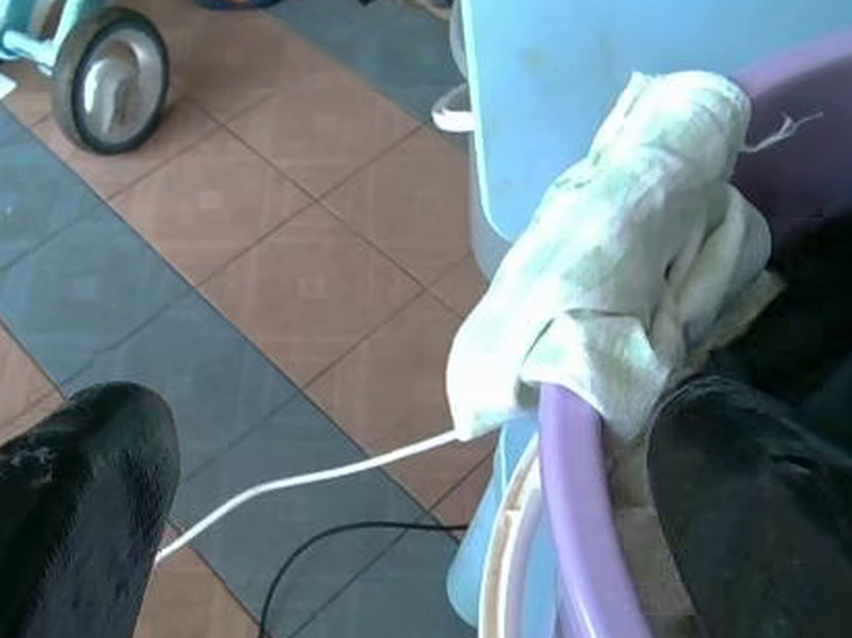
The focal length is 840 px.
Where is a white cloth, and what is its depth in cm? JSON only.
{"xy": [641, 253], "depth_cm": 24.1}
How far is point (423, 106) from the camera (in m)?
1.114
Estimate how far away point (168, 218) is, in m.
1.050
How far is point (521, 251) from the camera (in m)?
0.256
